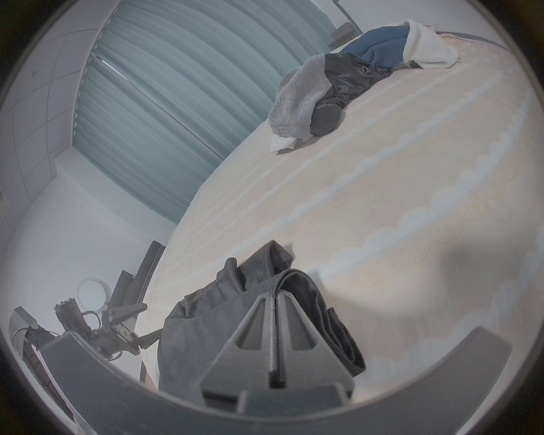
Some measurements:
I'd like the distance from the camera to point (x=293, y=192). Report lengths in m. Just the number.
0.190
How far is point (x=332, y=252) from me, looking through this camera? Report lengths in m. Just the number.
0.109
is the camera less than 0.2 metres away from point (x=398, y=217)
(yes/no)
Yes.
Based on this photo, what's the distance between point (x=250, y=169) and point (x=142, y=222)? Report lengths in m. Just the number.
2.525
What depth would a depth sensor at the camera report for point (x=278, y=104)? Report lengths in m. Just the number.
0.210
